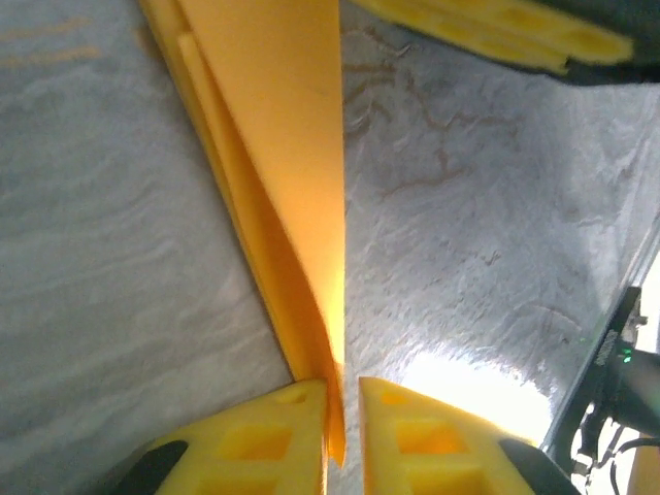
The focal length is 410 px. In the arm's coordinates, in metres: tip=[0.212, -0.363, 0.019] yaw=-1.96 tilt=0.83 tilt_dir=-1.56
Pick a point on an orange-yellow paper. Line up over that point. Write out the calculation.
Orange-yellow paper: at (255, 66)
Going straight down, the gripper lands at: (340, 400)
Offset right in the picture ≈ -0.023 m
Offset up in the picture ≈ 0.069 m
Picture right, in the arm's axes = (cos(yaw), sin(yaw)) = (cos(-1.96), sin(-1.96)) = (-0.379, -0.925)
Picture up, in the arm's axes = (-sin(yaw), cos(yaw)) = (0.925, -0.379)
Move = offset right · picture right + offset up · picture up = -0.023 · (-0.379, -0.925) + 0.069 · (0.925, -0.379) = (0.073, -0.005) m
Target = tip + move = (0.212, -0.363) + (0.073, -0.005) = (0.285, -0.368) m
Distance to move = √(0.073² + (-0.005)²) = 0.073 m
Lined up before the move (within 0.02 m)? 0.073 ≥ 0.02, so no
